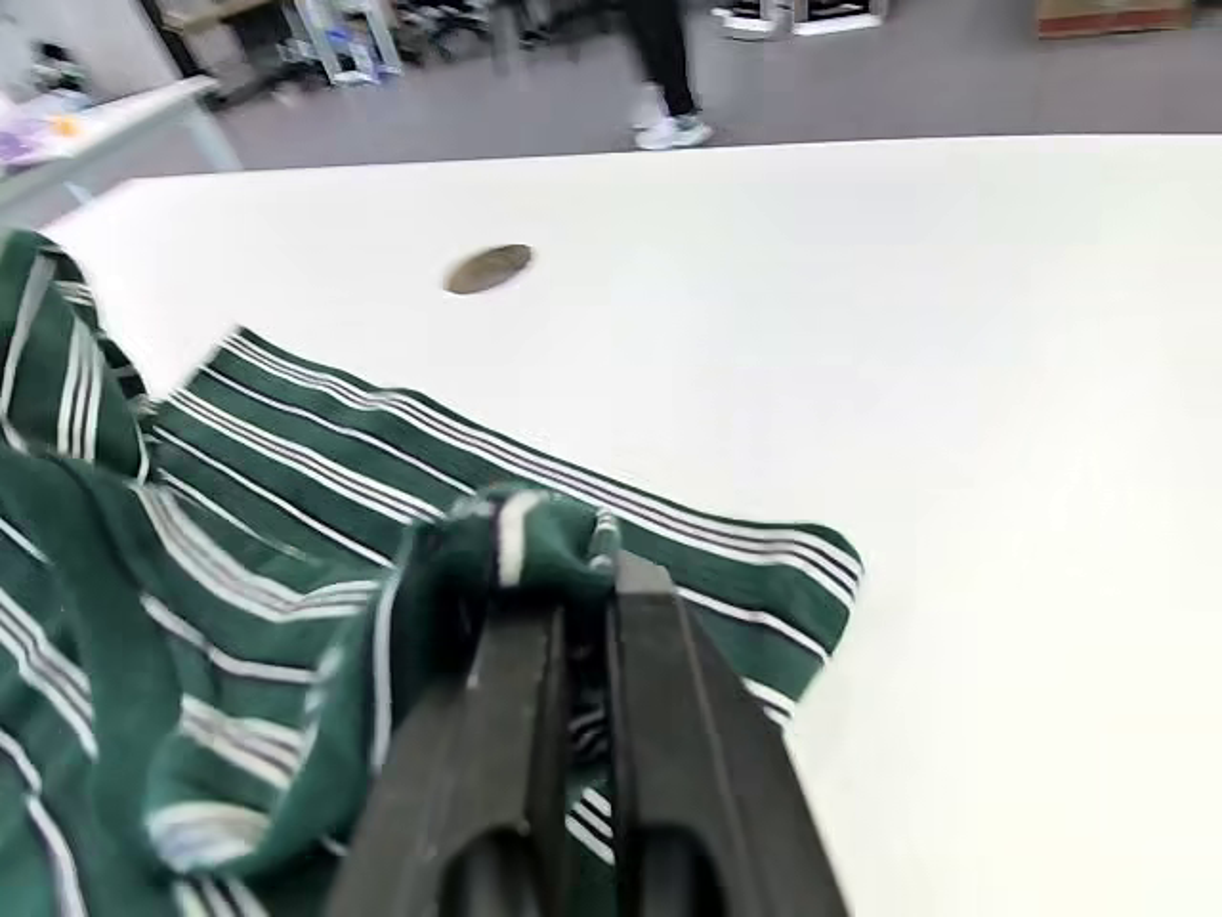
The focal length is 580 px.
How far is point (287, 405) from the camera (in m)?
0.269
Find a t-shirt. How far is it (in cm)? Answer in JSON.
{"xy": [230, 554], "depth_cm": 20.0}
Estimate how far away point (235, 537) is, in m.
0.207
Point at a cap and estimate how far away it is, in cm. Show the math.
Pixel: (489, 270)
Edges: (447, 289), (529, 248)
Apparent size = sqrt((529 - 447)^2 + (289 - 248)^2) = 92 px
Physical size ≈ 5.4 cm
Distance = focal length * physical size / apparent size = 580 * 5.4 / 92 = 34.0 cm
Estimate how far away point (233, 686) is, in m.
0.159
